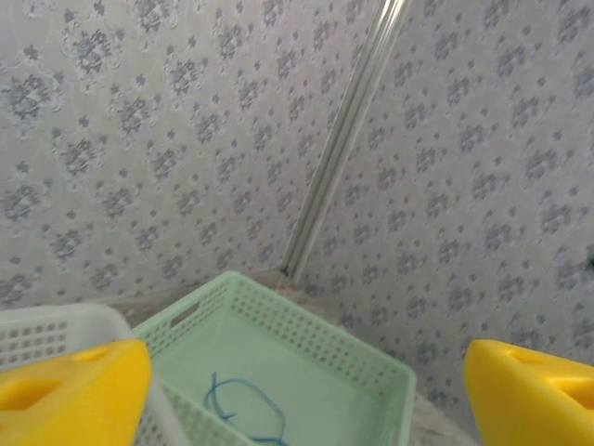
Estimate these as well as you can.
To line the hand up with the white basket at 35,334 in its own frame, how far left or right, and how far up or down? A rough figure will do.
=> 0.28 meters to the left, 0.19 meters down
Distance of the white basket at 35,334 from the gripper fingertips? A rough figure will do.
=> ~0.40 meters
